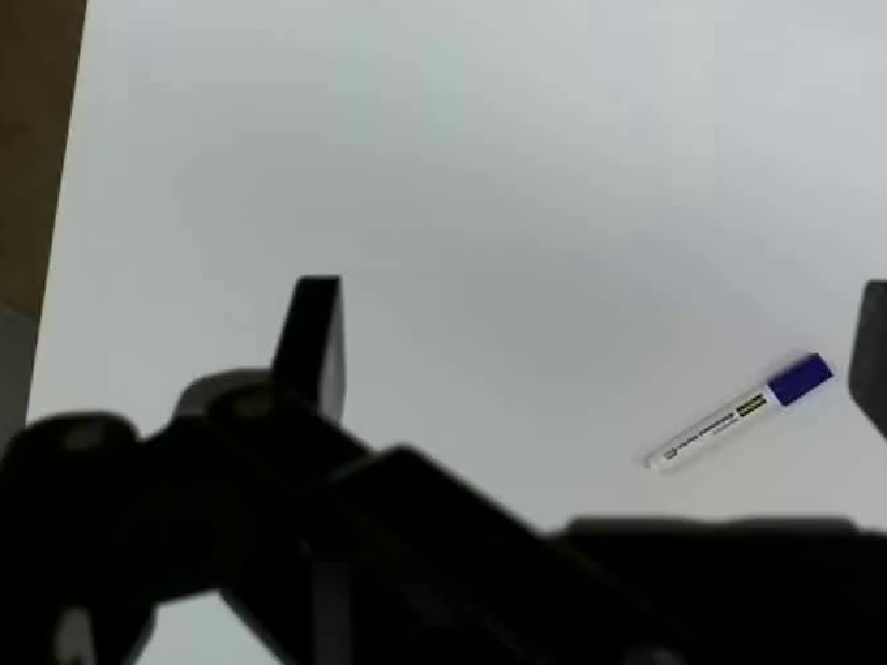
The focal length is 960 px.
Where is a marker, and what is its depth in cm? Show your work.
Position in the image: (806, 374)
Endpoints: (650, 468), (826, 363)
Size in pixels = √((826 − 650)² + (468 − 363)²) = 205 px
True size ≈ 13.5 cm
Depth = focal length × true size / size in pixels = 960 × 13.5 / 205 = 63.2 cm
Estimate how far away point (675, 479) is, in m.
0.652
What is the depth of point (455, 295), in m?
0.656
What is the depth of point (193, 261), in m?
0.687
